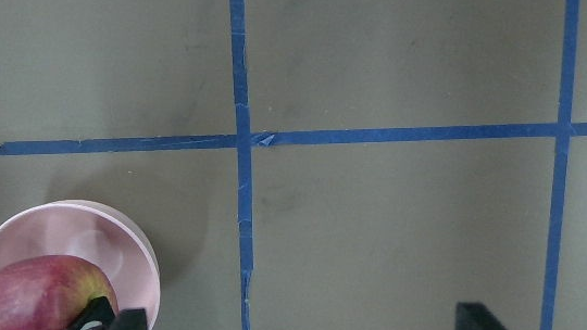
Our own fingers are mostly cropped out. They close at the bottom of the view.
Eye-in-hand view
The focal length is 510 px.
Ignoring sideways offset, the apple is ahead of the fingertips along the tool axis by 10 cm.
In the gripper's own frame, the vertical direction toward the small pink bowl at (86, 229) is down.
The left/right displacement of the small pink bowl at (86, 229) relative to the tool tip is 14 cm to the left.
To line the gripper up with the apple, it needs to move 14 cm to the left.
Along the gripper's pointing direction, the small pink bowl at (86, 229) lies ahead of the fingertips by 21 cm.
